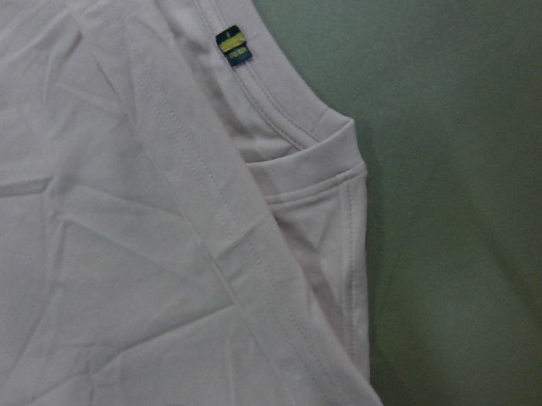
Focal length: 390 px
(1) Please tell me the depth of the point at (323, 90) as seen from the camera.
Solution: 17.8 centimeters
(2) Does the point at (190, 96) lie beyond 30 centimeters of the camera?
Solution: no
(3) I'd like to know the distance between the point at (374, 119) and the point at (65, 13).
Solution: 15.6 centimeters
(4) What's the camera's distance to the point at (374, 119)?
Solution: 17.5 centimeters
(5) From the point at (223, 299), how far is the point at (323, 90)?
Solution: 10.7 centimeters
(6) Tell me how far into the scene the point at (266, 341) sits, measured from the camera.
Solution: 18.0 centimeters
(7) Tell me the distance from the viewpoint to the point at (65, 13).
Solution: 18.8 centimeters
